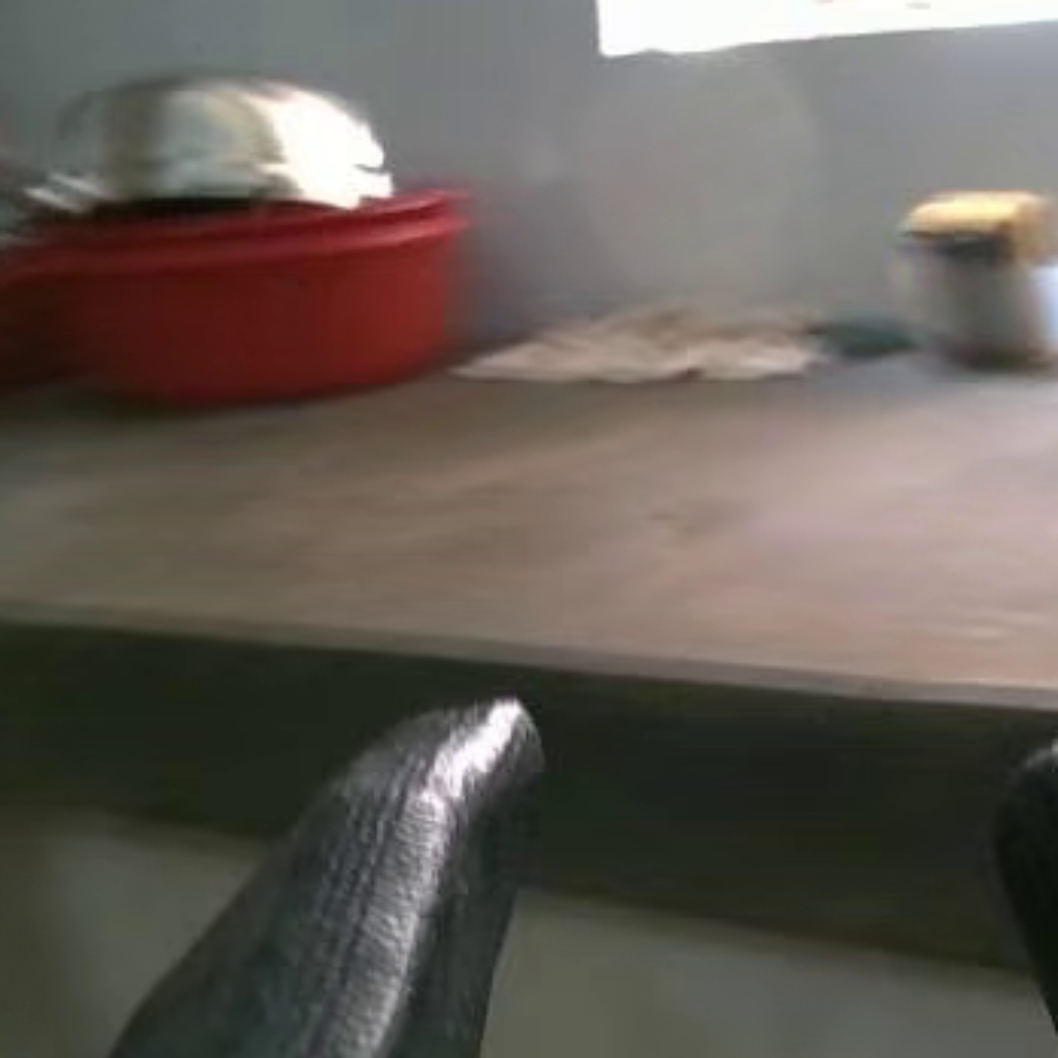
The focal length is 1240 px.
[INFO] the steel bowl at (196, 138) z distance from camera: 72.4 cm
